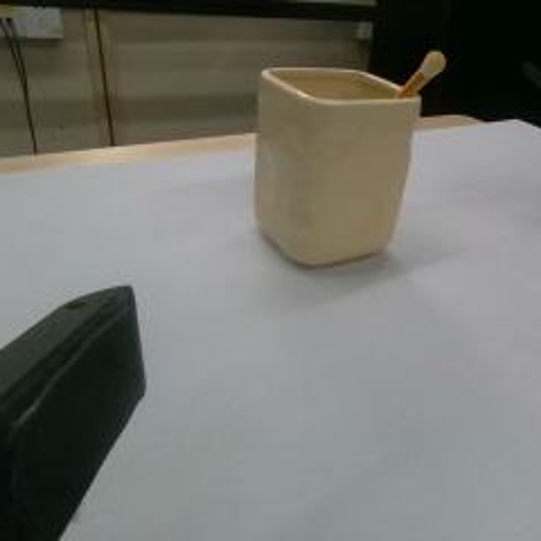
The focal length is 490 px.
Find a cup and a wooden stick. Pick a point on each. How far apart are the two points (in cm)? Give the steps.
Cup: at (336, 125), depth ≈ 26.5 cm
Wooden stick: at (431, 66), depth ≈ 28.1 cm
Gap in the image plane ≈ 6.7 cm
Depth gap = 28.1 − 26.5 = 1.6 cm
Straight-line distance = √(gap in the image plane² + depth gap²) = √(6.7² + 1.6²) = 6.9 cm
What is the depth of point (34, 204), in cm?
35.6
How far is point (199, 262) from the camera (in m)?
0.315
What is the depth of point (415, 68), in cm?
148.4
